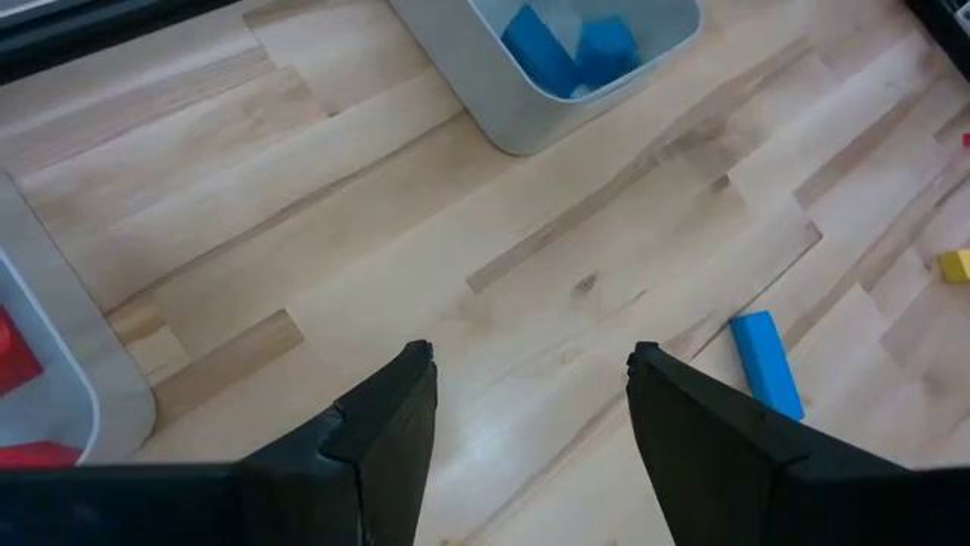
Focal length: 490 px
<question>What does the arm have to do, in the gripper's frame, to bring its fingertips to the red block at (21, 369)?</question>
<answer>Seen from the gripper's frame, the fingertips reach the red block at (21, 369) by moving 22.8 cm left, 6.2 cm down and 10.1 cm forward.</answer>
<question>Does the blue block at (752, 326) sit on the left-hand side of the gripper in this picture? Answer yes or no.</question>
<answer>No</answer>
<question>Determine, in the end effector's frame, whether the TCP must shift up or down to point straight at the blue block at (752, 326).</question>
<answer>For pointing at the blue block at (752, 326), the required vertical shift in the tool frame is down.</answer>
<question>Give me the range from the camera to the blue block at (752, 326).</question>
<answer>The camera sees the blue block at (752, 326) at a depth of 33.3 cm.</answer>
